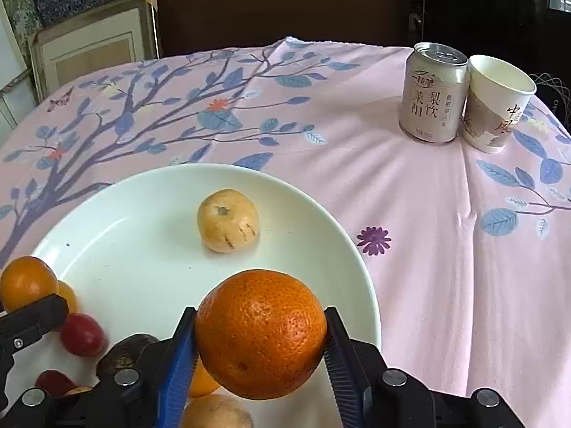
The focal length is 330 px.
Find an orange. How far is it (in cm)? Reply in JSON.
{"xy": [261, 327], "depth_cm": 9.6}
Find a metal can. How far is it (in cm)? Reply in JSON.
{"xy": [435, 74], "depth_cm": 23.5}
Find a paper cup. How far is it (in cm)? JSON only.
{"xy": [499, 88], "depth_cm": 21.2}
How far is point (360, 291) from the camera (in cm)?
17.3
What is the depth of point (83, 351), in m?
0.178
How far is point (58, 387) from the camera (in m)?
0.154
